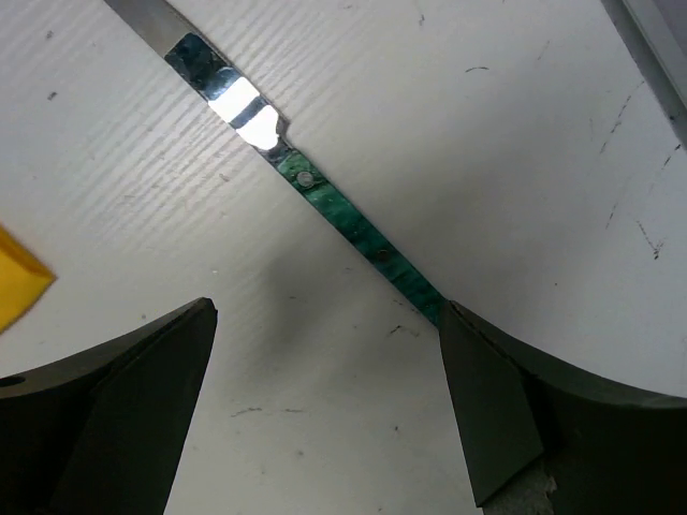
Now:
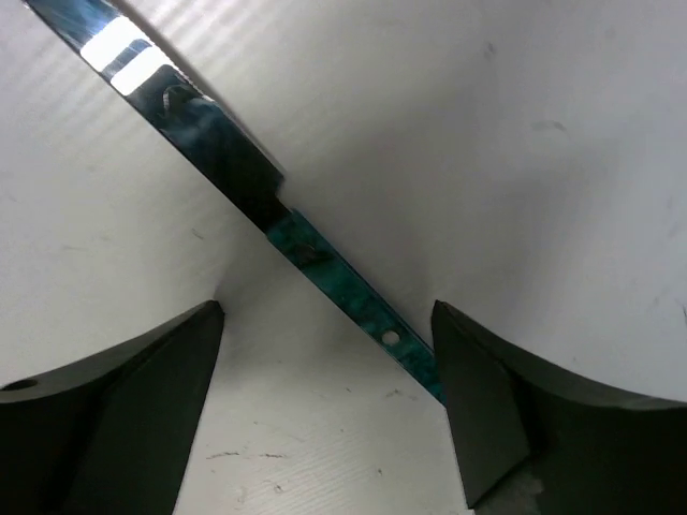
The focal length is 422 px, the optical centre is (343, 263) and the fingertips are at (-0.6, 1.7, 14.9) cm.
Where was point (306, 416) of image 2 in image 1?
[320, 358]
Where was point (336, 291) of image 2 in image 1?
[332, 213]
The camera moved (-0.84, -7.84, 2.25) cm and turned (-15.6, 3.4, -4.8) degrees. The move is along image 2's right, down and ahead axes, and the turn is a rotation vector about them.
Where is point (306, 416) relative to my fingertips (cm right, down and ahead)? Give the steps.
Match in image 1: (320, 358)
Lens distortion: small
Without the rotation = (320, 358) rotated by (15.6, -3.4, 4.8) degrees = (292, 239)
Parallax in y = 239 - 416 = -177 px
Pixels from centre = 239 - 263 = -24 px
Depth = (focal length * move down - pixels from centre * move ahead) / parallax = (422 * (-7.84) - (-24) * 2.25) / (-177) = (-3308.48 - (-54)) / (-177) = -3254.48 / (-177) = 18.4 cm
Right of the camera = (x - centre x) * depth / focal length = (306 - 343) * 18.4 / 422 = -1.6 cm
Down from the camera = (y - centre y) * depth / focal length = (416 - 263) * 18.4 / 422 = 6.7 cm
From the fingertips = (right, down, depth) - fingertips = (-1.6, 6.7, 18.4) - (-0.6, 1.7, 14.9) = (-1.0, 5.0, 3.5) cm
Between the fingers? no
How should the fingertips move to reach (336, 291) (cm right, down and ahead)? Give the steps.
Match in image 1: (332, 213)
Lens distortion: small
Without the rotation = (332, 213) rotated by (15.6, -3.4, 4.8) degrees = (315, 87)
Parallax in y = 87 - 291 = -204 px
Pixels from centre = 87 - 263 = -176 px
Depth = (focal length * move down - pixels from centre * move ahead) / parallax = (422 * (-7.84) - (-176) * 2.25) / (-204) = (-3308.48 - (-396)) / (-204) = -2912.48 / (-204) = 14.3 cm
Right of the camera = (x - centre x) * depth / focal length = (336 - 343) * 14.3 / 422 = -0.2 cm
Down from the camera = (y - centre y) * depth / focal length = (291 - 263) * 14.3 / 422 = 0.9 cm
From the fingertips = (right, down, depth) - fingertips = (-0.2, 0.9, 14.3) - (-0.6, 1.7, 14.9) = (0.4, -0.8, -0.6) cm
Between the fingers? yes
